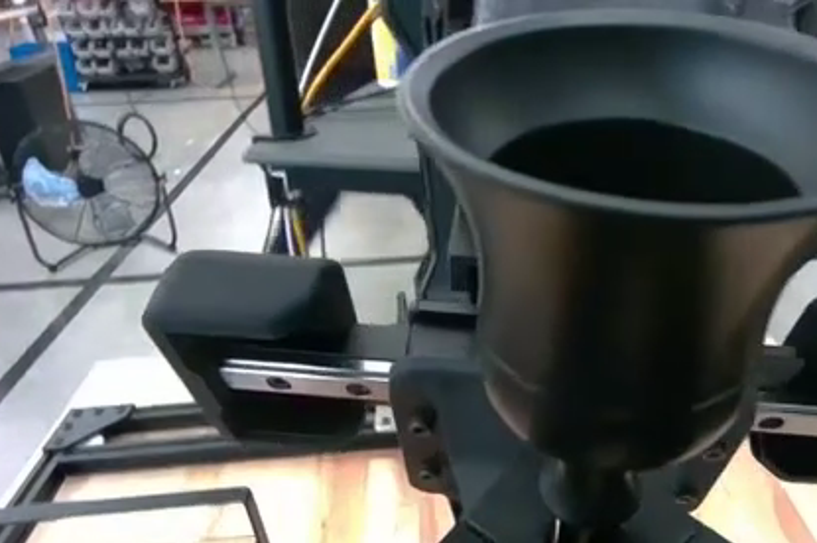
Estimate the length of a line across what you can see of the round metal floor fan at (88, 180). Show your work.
Physical size ~ 62.1 cm
Endpoints: (78, 121), (101, 247)
Apparent size = sqrt((101 - 78)**2 + (247 - 121)**2) = 128 px
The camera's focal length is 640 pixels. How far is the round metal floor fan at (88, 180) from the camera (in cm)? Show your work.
Depth = focal length * physical size / apparent size = 640 * 62.1 / 128 = 310.5 cm
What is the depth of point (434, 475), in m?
0.168
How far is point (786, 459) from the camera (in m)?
0.167
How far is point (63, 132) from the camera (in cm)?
295.9
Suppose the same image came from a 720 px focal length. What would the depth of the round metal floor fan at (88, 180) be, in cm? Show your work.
Depth = focal length * physical size / apparent size = 720 * 62.1 / 128 = 349.3 cm
